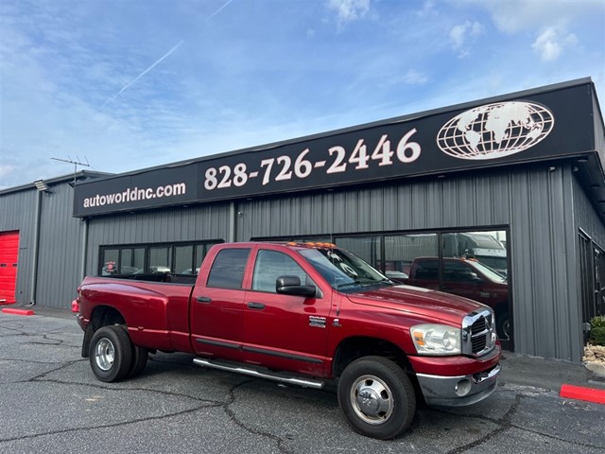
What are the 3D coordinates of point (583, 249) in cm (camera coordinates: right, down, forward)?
(605, 48, 963)

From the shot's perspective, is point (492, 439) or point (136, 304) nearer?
point (492, 439)

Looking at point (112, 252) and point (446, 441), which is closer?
point (446, 441)

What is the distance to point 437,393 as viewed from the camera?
408 cm

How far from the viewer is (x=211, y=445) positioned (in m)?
4.09

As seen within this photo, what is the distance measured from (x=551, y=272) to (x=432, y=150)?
298 centimetres

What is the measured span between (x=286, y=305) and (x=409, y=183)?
519 cm

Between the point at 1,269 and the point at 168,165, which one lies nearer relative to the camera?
the point at 168,165

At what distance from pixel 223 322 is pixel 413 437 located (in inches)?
97.4

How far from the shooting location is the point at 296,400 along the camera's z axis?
17.9 feet

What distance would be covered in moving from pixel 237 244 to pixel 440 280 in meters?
4.61

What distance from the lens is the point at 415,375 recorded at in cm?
429

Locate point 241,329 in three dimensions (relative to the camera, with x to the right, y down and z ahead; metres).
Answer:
(-0.72, 1.21, 5.27)

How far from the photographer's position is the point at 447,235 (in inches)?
345

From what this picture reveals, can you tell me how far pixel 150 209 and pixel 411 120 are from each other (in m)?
8.82

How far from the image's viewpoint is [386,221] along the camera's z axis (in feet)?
31.2

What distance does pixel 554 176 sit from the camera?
7.68 m

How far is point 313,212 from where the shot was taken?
10.6 m

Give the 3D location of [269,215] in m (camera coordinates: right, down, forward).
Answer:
(-0.83, -0.30, 11.46)

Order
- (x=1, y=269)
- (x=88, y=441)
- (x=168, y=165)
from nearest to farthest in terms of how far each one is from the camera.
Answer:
(x=88, y=441), (x=168, y=165), (x=1, y=269)

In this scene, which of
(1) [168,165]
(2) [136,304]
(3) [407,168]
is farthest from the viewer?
(1) [168,165]

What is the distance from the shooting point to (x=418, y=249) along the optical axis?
29.9 ft

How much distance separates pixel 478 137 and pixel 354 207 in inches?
119
